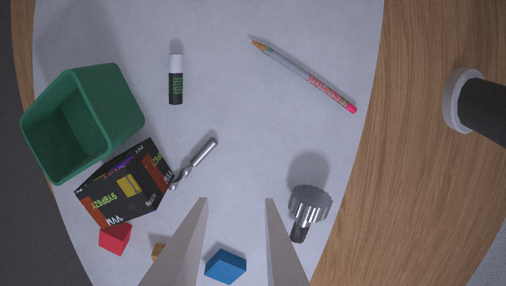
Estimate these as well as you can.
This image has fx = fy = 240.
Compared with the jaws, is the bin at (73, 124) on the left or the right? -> Left
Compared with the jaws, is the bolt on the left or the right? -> Right
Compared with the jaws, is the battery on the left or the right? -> Left
